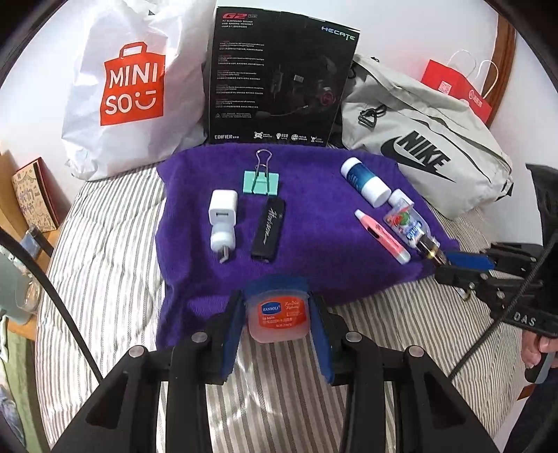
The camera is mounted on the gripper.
Q: On a mirror-reversed display of this view, which side of the white charger would the blue-and-white bottle seen at (364, 181) show up on, left or right?
A: Left.
Q: Starting at the white charger and applying the offset to the blue-and-white bottle seen at (364, 181) twice, on which side of the blue-and-white bottle seen at (364, 181) do you land, right or left?
A: Right.
Q: If the image were mirrored left-to-right, which side would the green binder clip be on relative to the pink tube, left or right?
A: Right.
